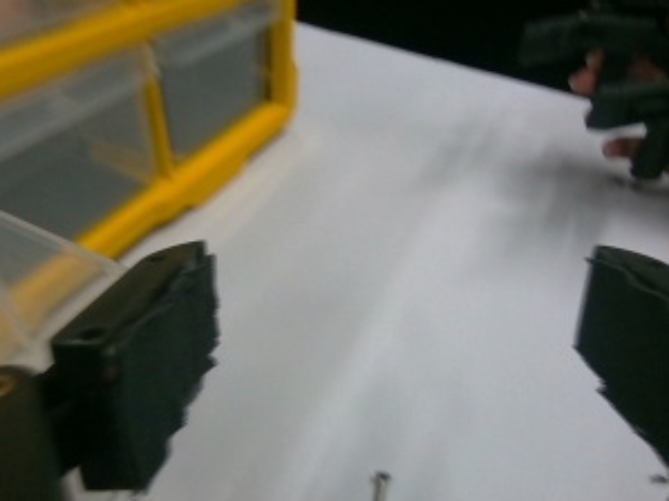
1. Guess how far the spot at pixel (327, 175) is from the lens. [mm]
Close to 350 millimeters.
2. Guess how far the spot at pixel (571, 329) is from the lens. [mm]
Close to 264 millimeters.
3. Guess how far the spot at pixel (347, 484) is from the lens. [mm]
Close to 195 millimeters.
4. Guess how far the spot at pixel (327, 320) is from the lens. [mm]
Close to 255 millimeters.
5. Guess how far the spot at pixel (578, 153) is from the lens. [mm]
Close to 405 millimeters.
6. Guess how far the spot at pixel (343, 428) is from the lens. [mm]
Close to 212 millimeters.
